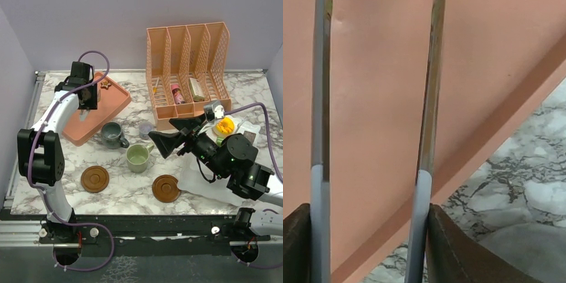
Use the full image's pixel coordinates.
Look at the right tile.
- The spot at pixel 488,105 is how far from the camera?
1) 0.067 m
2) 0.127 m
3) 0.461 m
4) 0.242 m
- 4
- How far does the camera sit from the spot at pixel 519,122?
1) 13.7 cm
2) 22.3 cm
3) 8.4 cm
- 2
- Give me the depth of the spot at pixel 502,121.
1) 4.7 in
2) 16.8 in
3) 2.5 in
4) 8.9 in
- 4
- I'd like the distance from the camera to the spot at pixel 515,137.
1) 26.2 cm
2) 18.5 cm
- 1
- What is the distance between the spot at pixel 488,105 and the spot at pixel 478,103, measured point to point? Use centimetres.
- 0.6 cm
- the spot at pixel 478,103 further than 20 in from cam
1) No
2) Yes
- 1
